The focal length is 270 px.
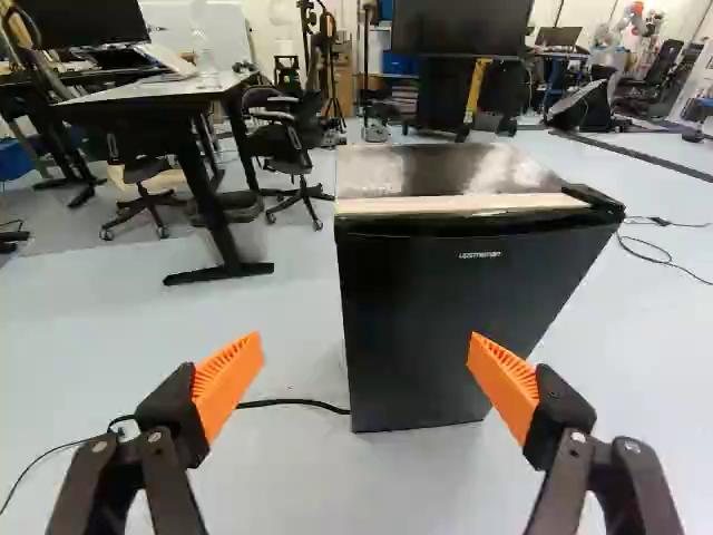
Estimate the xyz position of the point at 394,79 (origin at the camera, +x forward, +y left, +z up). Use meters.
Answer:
(4.201, -0.431, 3.176)

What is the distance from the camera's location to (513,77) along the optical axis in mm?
3599

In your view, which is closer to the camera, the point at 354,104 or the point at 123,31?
the point at 123,31

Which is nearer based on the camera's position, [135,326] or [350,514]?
[350,514]

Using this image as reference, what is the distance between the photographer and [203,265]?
56.40 inches

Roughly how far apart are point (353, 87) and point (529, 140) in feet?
9.71

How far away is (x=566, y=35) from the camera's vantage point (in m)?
4.38

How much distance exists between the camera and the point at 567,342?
3.823 feet

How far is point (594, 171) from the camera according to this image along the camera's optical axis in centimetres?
300.6

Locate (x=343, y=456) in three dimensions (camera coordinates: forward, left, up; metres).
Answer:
(0.789, 0.072, -0.528)

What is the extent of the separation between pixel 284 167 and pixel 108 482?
68.23 inches

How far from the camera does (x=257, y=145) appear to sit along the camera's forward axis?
161.1cm

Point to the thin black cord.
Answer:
(292, 401)

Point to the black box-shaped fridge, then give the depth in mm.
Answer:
(468, 323), 550 mm

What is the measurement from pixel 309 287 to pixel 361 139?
10.093 ft

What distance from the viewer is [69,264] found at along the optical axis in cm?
142.5

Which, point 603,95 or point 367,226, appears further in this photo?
point 603,95

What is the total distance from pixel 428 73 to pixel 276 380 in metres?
4.08

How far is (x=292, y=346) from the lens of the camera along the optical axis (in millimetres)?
1076
